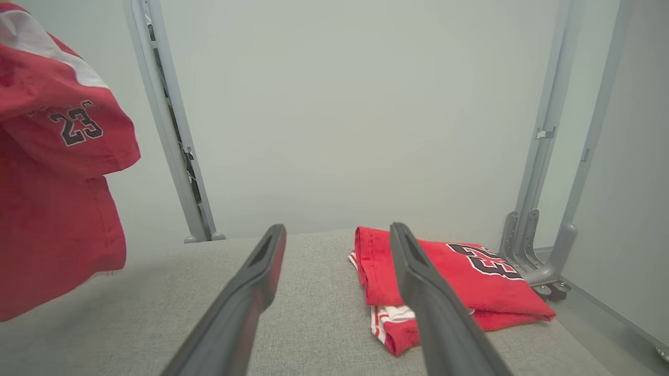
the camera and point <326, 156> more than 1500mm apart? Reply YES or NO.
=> NO.
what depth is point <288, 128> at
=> 686mm.
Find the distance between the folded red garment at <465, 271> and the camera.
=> 320mm.
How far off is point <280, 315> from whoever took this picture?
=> 291mm.
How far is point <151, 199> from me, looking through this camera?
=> 710mm.
